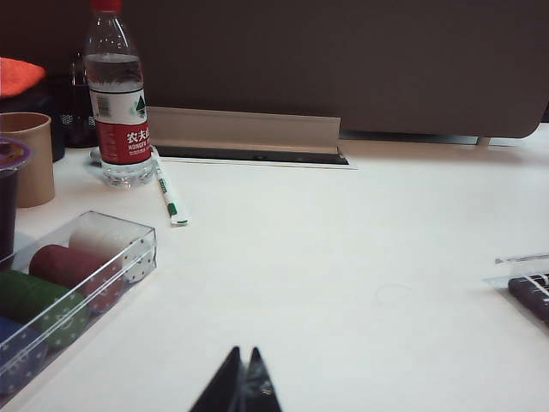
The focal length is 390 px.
Looking at the spot at pixel column 533, row 120 and the paper cup at column 28, row 156, the one further back is the spot at pixel column 533, row 120.
Depth-wise, of the spot at pixel column 54, row 249 and the green-and-white pen at column 170, row 190, the nearer is the spot at pixel column 54, row 249.
The distance between the lens and the spot at pixel column 343, row 367 is twenty-nine centimetres.
The camera's distance to the spot at pixel column 351, row 303 comes out to thirty-five centimetres.
The direct distance between the green-and-white pen at column 170, row 190 and the spot at pixel column 343, row 367 works out to thirty-two centimetres.
The spot at pixel column 58, row 98 and the spot at pixel column 104, row 353 differ in depth, and the closer of them is the spot at pixel column 104, row 353.
